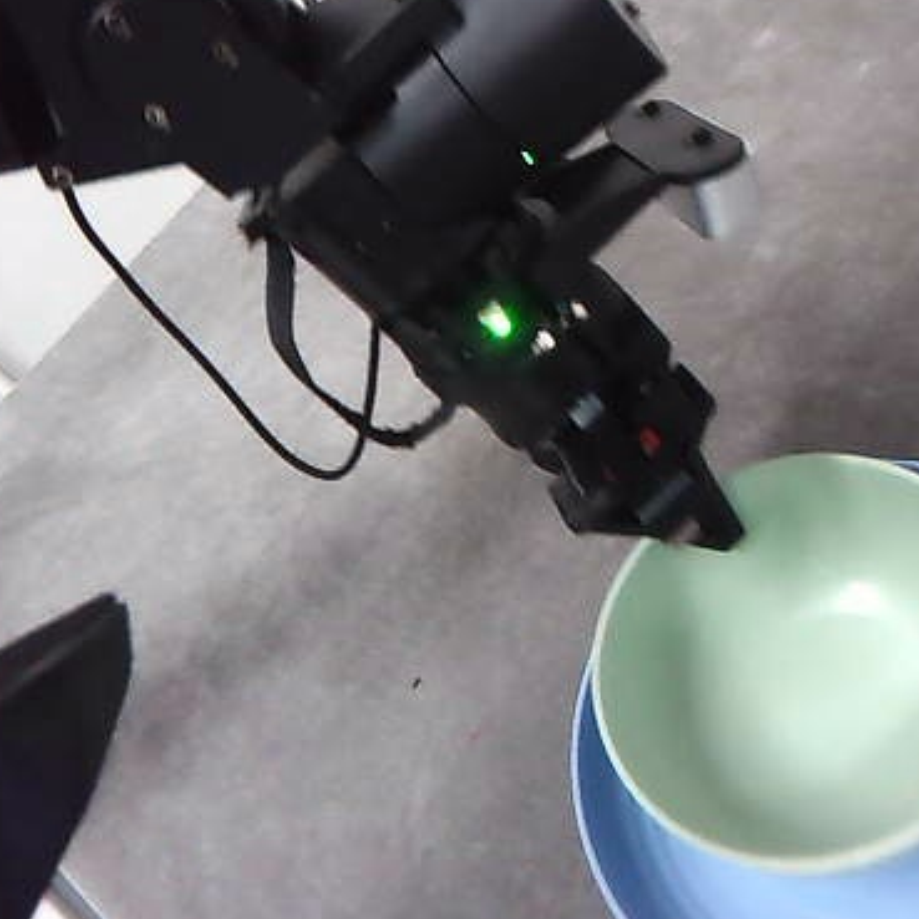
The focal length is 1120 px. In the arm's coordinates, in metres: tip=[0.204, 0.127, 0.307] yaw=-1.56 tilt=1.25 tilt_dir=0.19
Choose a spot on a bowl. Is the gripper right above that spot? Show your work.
Bowl: at (808, 688)
Spot straight below the gripper: below the image
Error right in the image ≈ -0.030 m
Error up in the image ≈ 0.139 m
Image right, in the arm's axes = (cos(yaw), sin(yaw)) = (cos(-1.56), sin(-1.56)) = (0.011, -1.000)
Image up, in the arm's axes = (-sin(yaw), cos(yaw)) = (1.000, 0.011)
Move = error right × image right + error up × image up = -0.030 × (0.011, -1.000) + 0.139 × (1.000, 0.011) = (0.139, 0.032) m
New position = tip + move = (0.204, 0.127) + (0.139, 0.032) = (0.343, 0.159) m
Distance to move = √(0.139² + 0.032²) = 0.143 m
Lined up (within 0.02 m)? 0.143 ≥ 0.02, so no
